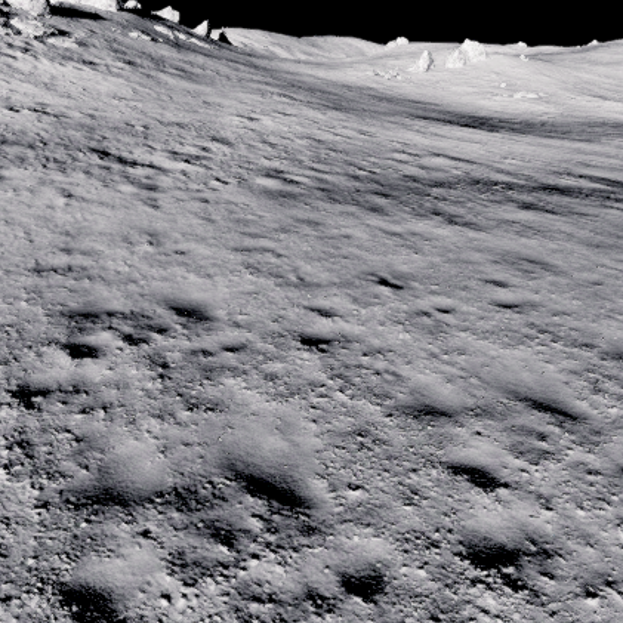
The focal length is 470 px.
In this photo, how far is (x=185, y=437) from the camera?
561 centimetres

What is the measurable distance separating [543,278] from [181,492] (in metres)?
9.05

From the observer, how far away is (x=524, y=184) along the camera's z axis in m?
18.6

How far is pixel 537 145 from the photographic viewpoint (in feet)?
91.8

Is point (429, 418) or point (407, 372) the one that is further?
point (407, 372)

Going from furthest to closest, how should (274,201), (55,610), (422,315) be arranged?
(274,201) → (422,315) → (55,610)

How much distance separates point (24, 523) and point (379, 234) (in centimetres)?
1012

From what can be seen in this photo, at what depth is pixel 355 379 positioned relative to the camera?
271 inches

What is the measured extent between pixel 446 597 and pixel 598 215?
48.8 ft

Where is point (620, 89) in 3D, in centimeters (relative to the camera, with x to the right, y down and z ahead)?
(3808, -2708, 6119)

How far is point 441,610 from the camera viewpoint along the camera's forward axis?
3982 mm

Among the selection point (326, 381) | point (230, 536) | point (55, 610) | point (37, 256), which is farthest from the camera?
point (37, 256)

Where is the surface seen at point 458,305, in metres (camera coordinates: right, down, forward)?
(2.81, -0.08, 9.20)

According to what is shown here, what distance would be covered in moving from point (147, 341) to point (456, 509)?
5.09 m

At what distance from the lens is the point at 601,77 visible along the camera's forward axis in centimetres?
6540

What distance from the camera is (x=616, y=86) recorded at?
62.2m

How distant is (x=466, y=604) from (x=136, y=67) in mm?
40363

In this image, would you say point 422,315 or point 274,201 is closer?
point 422,315

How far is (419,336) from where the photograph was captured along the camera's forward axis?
8.09m

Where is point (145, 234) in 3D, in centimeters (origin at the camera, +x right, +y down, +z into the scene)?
(-401, -181, 1149)

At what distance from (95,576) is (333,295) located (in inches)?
249

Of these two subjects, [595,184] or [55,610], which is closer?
[55,610]

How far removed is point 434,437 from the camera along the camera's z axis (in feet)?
19.4
